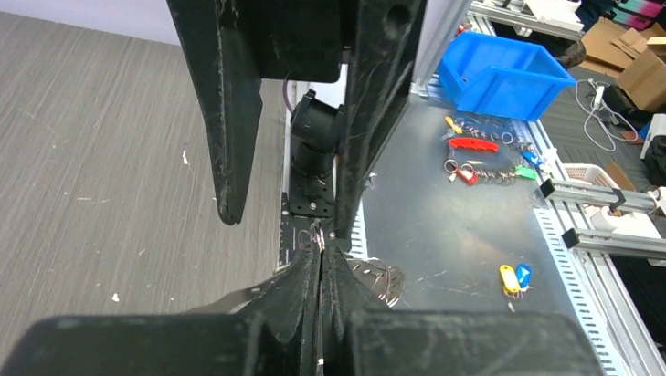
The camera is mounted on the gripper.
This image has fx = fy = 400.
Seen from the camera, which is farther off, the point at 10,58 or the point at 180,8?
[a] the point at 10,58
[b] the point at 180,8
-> a
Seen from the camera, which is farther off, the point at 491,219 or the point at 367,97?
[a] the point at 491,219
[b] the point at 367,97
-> a
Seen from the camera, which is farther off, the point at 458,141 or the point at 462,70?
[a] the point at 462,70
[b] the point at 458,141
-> a
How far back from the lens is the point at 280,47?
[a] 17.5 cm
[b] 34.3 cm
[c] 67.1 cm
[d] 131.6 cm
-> a
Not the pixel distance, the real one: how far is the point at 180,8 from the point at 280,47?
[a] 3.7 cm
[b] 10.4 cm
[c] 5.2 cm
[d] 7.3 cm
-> c
